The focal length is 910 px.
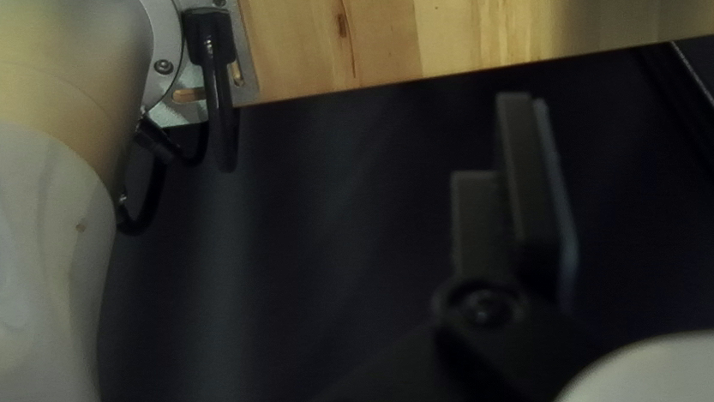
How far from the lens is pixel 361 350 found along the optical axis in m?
0.637

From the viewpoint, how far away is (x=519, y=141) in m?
0.125

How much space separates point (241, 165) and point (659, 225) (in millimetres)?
343

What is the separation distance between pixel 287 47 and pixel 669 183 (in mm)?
371

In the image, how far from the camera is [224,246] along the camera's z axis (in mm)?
715

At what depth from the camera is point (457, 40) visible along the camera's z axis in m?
0.506

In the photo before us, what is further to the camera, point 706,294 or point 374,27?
point 706,294

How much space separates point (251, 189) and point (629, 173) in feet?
1.018

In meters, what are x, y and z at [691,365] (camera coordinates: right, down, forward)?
(0.028, 0.014, 0.075)

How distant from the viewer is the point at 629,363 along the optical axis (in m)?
0.077

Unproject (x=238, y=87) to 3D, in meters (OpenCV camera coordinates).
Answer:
(-0.066, -0.064, 0.515)

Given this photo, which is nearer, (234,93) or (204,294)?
(234,93)

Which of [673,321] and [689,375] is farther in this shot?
[673,321]

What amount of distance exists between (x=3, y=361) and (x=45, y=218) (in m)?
0.061

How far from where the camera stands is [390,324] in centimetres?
64.7

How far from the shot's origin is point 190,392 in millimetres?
636

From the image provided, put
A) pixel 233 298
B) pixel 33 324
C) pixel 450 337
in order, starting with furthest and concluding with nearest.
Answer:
pixel 233 298 > pixel 33 324 > pixel 450 337

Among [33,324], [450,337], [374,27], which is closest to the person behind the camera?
[450,337]

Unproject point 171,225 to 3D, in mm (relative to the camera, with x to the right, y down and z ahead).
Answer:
(-145, 18, 736)

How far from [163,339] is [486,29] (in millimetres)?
328

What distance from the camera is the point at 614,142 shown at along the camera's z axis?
2.496 feet

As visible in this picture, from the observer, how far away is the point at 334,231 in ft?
2.331

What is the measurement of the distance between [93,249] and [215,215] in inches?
16.00
